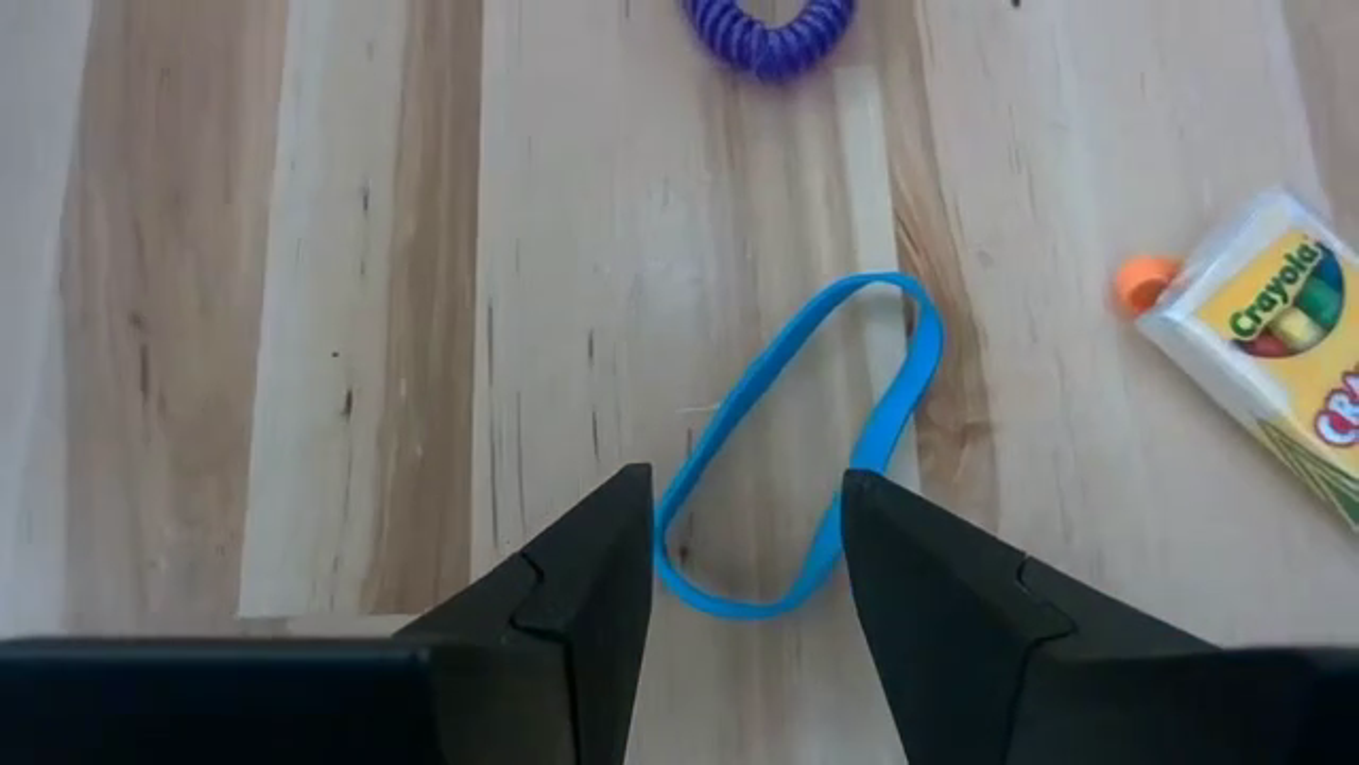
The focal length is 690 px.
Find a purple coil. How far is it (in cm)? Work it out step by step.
Pixel: (776, 54)
Endpoints: (701, 40), (839, 40)
Span in the image = 839 − 701 = 138 px
Real span ≈ 3.0 cm
Distance = focal length × real span ÷ span in the image = 690 × 3.0 ÷ 138 = 15.0 cm
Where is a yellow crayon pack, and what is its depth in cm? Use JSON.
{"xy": [1247, 317], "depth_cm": 12.5}
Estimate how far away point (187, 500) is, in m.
0.13
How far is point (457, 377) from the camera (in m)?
0.14
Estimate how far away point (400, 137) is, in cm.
14.9
